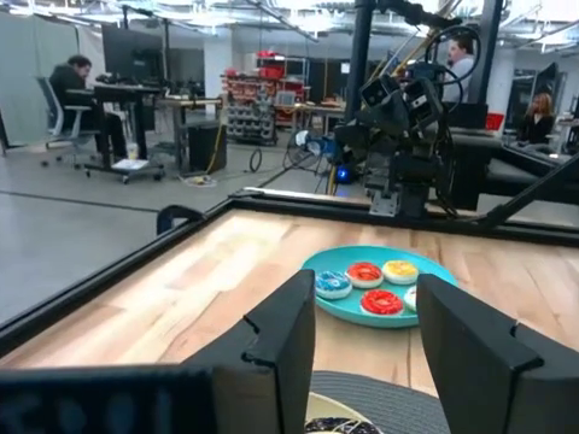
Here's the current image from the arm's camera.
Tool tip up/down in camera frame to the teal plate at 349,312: Down.
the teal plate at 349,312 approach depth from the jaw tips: 9.7 in.
